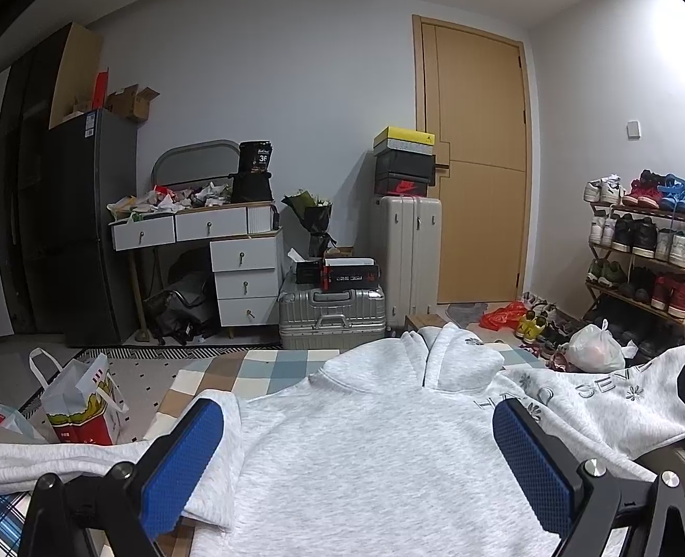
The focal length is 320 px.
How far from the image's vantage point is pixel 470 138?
1.955 m

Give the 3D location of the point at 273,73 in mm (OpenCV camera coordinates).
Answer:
(-449, -1328, 1728)

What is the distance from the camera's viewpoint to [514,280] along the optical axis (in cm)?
224.1

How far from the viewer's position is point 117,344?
1.561m

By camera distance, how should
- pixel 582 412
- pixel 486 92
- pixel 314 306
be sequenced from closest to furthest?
pixel 582 412 → pixel 314 306 → pixel 486 92

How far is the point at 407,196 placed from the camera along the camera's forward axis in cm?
161.3

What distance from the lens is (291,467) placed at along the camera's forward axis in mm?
307

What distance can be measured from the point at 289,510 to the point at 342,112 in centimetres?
204.1

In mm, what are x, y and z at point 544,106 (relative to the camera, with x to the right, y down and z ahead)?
(1486, -1363, 1825)

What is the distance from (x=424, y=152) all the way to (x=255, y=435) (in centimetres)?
156.3

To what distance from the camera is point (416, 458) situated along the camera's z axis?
0.320 m

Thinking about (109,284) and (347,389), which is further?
(109,284)

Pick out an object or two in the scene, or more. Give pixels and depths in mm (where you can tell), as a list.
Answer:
- drawer desk (233, 263): 1535 mm
- door (476, 164): 2005 mm
- paper bag (80, 404)
- light grey hoodie (373, 476): 296 mm
- shoe rack (647, 258)

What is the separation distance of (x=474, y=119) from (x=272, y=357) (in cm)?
212.5

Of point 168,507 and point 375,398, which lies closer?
point 168,507

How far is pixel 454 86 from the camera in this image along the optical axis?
1.854 metres

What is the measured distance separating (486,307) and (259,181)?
172.4 cm

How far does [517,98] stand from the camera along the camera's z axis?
1888mm
